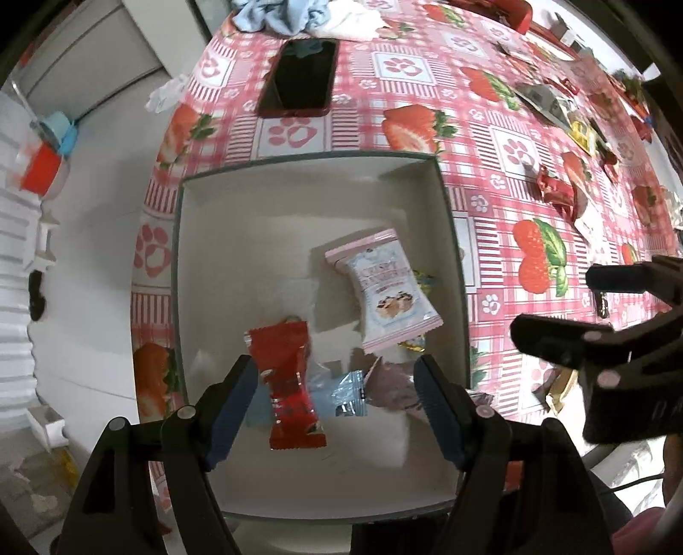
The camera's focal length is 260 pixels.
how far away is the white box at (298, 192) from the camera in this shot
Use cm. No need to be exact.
19
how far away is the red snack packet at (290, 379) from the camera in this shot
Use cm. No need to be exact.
14
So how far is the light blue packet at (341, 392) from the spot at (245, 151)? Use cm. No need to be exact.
21
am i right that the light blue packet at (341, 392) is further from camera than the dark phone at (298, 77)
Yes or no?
No.
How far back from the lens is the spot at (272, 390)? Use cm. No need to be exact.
14
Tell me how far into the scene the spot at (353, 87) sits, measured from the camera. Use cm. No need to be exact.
21
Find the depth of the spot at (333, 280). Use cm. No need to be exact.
18
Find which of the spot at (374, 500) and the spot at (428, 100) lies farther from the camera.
spot at (428, 100)
